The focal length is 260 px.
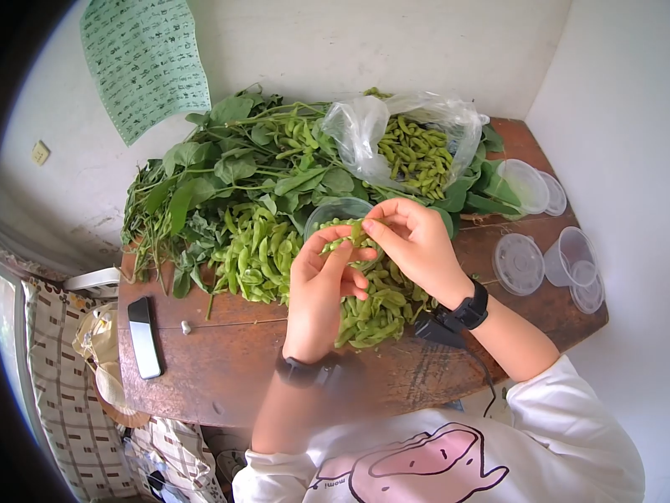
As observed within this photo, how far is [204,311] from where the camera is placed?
0.407m

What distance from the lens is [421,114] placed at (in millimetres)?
448

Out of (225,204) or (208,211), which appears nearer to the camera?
(208,211)

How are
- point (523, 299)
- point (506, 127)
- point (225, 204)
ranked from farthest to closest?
point (506, 127)
point (225, 204)
point (523, 299)

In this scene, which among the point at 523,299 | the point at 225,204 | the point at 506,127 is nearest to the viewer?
the point at 523,299

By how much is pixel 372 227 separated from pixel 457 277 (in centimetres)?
10.8

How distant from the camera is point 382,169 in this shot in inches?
14.40

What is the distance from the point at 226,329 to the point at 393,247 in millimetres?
318

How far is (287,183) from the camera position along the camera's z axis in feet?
1.260

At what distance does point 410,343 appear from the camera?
14.36 inches

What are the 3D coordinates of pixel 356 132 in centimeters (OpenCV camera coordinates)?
(2.6, -16.6, 33.2)

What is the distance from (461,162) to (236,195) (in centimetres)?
42.5

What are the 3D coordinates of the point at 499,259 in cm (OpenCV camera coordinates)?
(28.7, 1.5, 38.7)

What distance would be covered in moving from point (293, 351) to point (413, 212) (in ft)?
0.637

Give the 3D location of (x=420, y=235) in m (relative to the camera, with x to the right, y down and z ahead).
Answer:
(0.087, -0.016, 0.252)

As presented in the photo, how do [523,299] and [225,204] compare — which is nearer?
[523,299]

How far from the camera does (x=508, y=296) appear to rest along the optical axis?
1.232 feet

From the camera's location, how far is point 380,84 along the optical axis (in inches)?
17.96

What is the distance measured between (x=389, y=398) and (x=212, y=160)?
48.1cm

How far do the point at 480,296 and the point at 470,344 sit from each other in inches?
2.79

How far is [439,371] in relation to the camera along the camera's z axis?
34.1 centimetres

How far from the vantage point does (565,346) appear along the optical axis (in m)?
0.312
